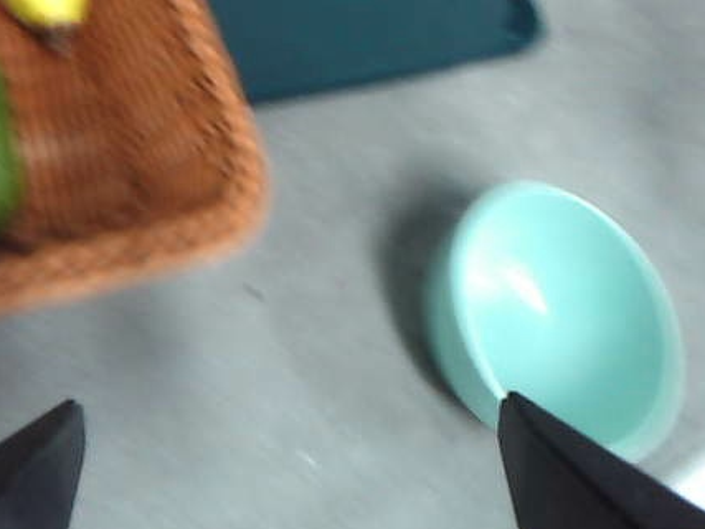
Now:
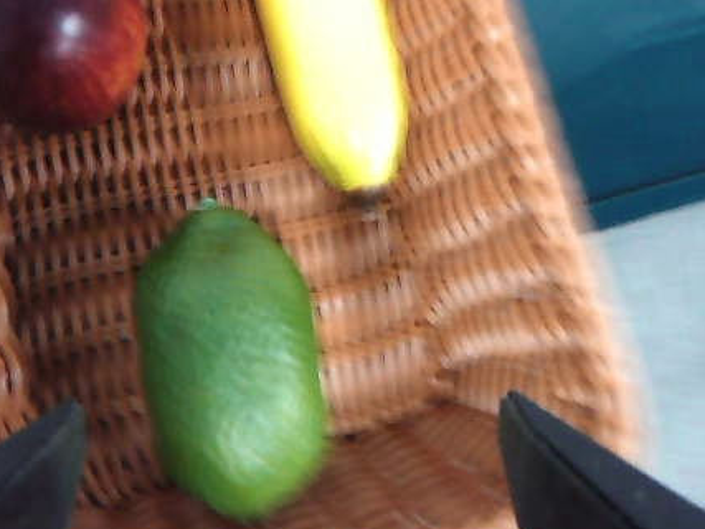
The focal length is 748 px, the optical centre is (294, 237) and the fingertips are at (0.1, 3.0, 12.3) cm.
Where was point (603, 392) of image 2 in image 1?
[238, 151]
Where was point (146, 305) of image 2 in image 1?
out of view
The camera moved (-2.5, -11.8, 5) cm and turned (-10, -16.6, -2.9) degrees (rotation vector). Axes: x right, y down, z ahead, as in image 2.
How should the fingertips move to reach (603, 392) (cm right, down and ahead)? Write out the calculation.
In image 1: (238, 151)
Lens distortion: small
With the camera's turn undone = (238, 151) rotated by (10, 16.6, 2.9) degrees = (468, 13)
Parallax in y = 13 - 392 = -379 px
Pixels from centre = 13 - 237 = -224 px
Depth = (focal length · move down - pixels from centre · move ahead) / parallax = (748 · (-11.8) - (-224) · 5) / (-379) = (-8826.4 - (-1120)) / (-379) = -7706.4 / (-379) = 20.3 cm
Right of the camera = (x - centre x) · depth / focal length = (603 - 294) · 20.3 / 748 = 8.4 cm
Down from the camera = (y - centre y) · depth / focal length = (392 - 237) · 20.3 / 748 = 4.2 cm
From the fingertips = (right, down, depth) - fingertips = (8.4, 4.2, 20.3) - (0.1, 3.0, 12.3) = (8.3, 1.2, 8.0) cm
Is that point where the fingertips would close? no
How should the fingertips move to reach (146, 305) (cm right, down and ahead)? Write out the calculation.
In image 1: out of view, so can't triangulate
Depth ≈ 20.2 cm
Right of the camera = (x - centre x) · depth / focal length = (146 - 294) · 20.2 / 748 = -4.0 cm
Down from the camera = (y - centre y) · depth / focal length = (305 - 237) · 20.2 / 748 = 1.8 cm
From the fingertips = (right, down, depth) - fingertips = (-4.0, 1.8, 20.2) - (0.1, 3.0, 12.3) = (-4.1, -1.2, 7.9) cm
Is that point where the fingertips would close? no
